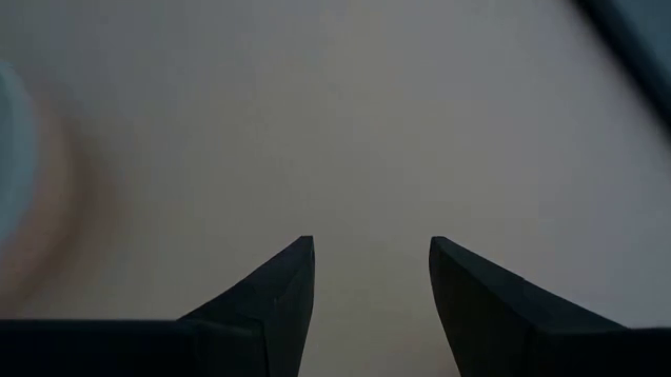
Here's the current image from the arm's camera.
Question: Any idea how far the spot at pixel 163,289 is from the spot at pixel 469,284 in cm? Round it.
Answer: Around 20 centimetres.

Question: Which of the spot at pixel 587,83 and the spot at pixel 195,86 is the camera farther from?
Answer: The spot at pixel 587,83.

Question: Which is nearest the camera out of the spot at pixel 521,182 and the spot at pixel 89,133?
Answer: The spot at pixel 89,133.

